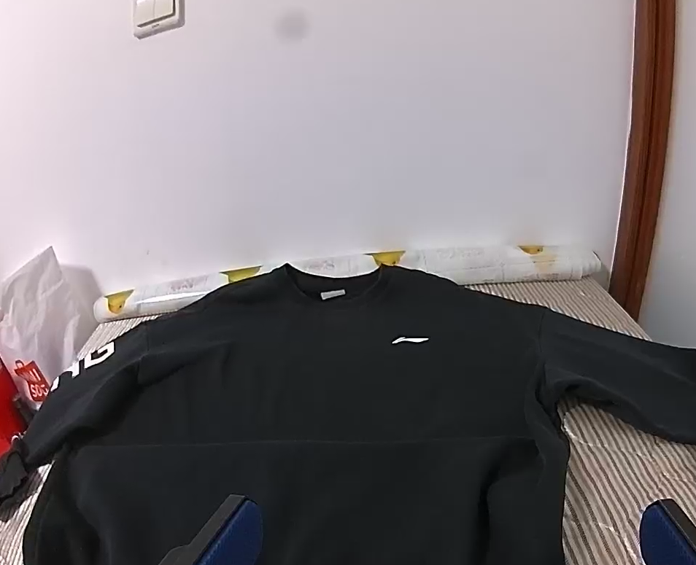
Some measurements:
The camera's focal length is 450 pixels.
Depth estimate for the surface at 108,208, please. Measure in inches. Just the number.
28.6
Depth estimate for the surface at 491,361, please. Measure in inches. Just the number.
19.7
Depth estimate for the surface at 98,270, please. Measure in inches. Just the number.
30.4
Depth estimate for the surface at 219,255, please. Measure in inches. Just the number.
30.0
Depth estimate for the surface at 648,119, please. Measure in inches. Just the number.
23.7
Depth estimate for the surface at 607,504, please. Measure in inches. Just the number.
13.2
